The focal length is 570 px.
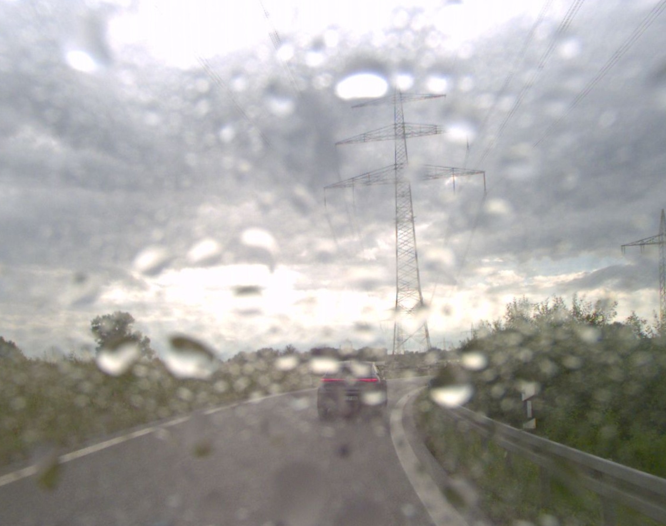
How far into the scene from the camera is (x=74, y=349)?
26658mm

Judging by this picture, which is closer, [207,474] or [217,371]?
[207,474]

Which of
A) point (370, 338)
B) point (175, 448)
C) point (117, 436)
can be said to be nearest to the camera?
point (175, 448)

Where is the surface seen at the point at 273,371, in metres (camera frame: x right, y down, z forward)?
(-4.43, 7.68, 39.88)

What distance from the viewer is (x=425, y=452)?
9.30 meters

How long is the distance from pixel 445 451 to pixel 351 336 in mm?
5761

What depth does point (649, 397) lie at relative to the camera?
12.7 metres

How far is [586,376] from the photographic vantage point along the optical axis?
46.1 ft

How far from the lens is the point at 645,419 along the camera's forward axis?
41.5 feet

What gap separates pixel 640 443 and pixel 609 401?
3237mm

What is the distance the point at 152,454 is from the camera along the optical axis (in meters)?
8.58

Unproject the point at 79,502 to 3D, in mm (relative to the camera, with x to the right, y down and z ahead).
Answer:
(-2781, 2555, 5715)

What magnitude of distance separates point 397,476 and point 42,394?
13635 millimetres

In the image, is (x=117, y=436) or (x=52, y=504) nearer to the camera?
(x=52, y=504)

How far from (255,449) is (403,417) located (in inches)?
226

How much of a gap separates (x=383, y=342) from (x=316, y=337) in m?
1.70

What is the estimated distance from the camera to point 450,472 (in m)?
7.68

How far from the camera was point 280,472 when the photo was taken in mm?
7371

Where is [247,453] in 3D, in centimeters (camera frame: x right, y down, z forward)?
(-142, 306, 886)

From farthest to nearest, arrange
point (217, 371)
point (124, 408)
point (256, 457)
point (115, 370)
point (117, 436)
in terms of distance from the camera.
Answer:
point (217, 371), point (115, 370), point (124, 408), point (117, 436), point (256, 457)

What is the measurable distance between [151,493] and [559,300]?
16468 millimetres

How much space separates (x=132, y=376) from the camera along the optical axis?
23.8 m

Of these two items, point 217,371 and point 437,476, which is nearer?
point 437,476
